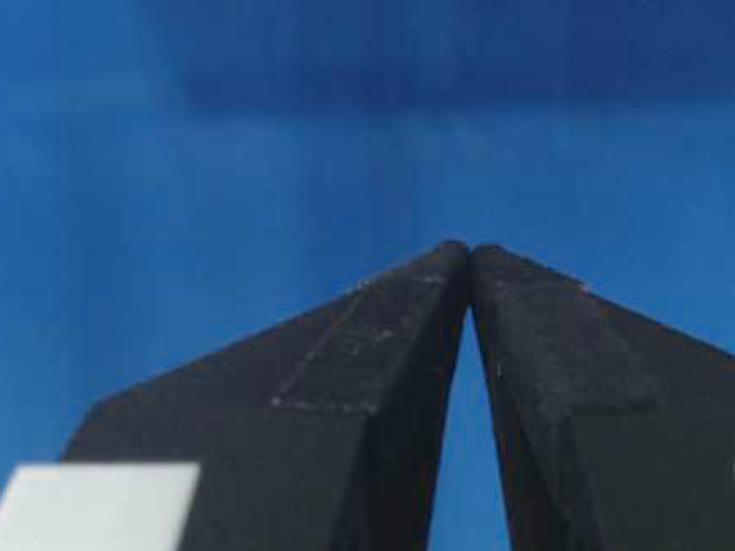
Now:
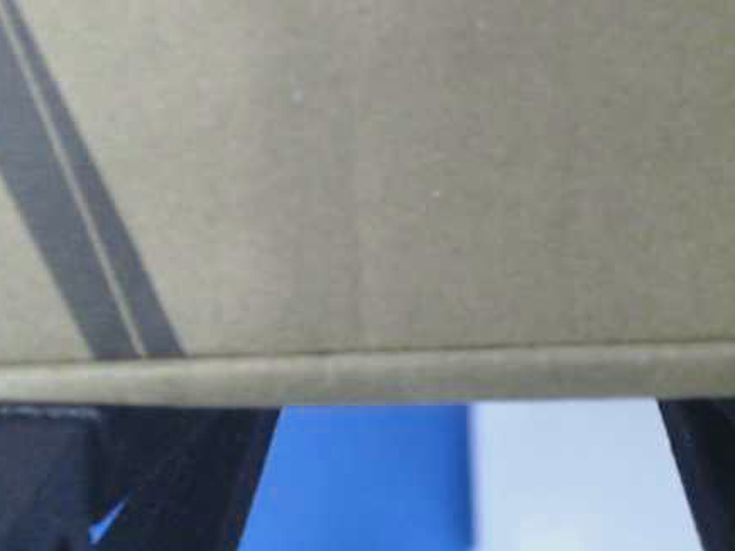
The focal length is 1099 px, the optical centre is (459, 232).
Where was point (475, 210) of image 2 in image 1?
out of view
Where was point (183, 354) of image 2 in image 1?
out of view
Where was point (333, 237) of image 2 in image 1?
out of view
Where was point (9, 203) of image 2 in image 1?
out of view
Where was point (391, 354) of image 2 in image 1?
out of view
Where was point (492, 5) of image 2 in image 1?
out of view
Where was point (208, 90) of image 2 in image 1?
out of view
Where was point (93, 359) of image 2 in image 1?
out of view
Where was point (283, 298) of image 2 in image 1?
out of view
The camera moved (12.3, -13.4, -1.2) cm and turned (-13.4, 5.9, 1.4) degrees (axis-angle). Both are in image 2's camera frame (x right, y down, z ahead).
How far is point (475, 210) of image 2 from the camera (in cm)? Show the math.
Same point in image 1: out of view, so can't triangulate
Depth by eye ≈ 8.8 cm
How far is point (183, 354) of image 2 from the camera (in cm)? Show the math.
Same point in image 1: out of view, so can't triangulate
Depth by eye ≈ 9.6 cm
